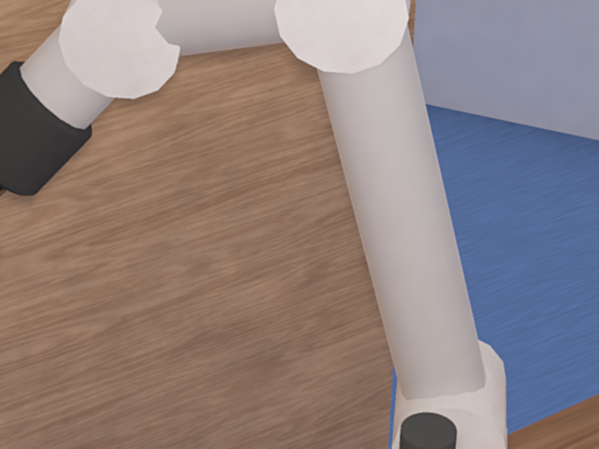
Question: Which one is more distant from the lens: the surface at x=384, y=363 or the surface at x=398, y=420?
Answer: the surface at x=384, y=363

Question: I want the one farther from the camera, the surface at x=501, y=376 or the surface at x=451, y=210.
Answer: the surface at x=451, y=210

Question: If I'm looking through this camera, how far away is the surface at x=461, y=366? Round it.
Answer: 40 in

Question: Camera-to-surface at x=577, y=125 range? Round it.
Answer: 127 in

